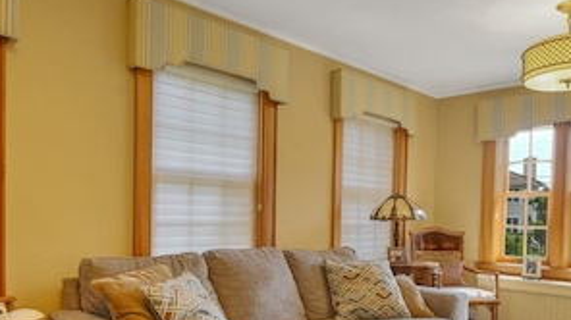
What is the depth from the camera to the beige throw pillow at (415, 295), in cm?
340.6
